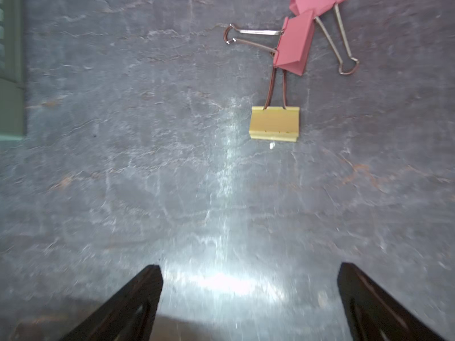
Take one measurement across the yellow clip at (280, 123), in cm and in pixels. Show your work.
Physical span ≈ 5.0 cm
Edges: (250, 122), (299, 124)
Span in pixels = √((299 - 250)² + (124 - 122)²) = 49 px
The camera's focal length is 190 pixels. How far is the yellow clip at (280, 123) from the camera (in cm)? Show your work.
Depth = focal length × physical span / span in pixels = 190 × 5.0 / 49 = 19.4 cm
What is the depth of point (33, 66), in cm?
25.6
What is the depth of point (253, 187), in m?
0.221
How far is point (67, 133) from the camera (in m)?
0.251
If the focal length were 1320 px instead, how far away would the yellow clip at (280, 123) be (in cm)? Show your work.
Depth = focal length × physical span / span in pixels = 1320 × 5.0 / 49 = 134.7 cm
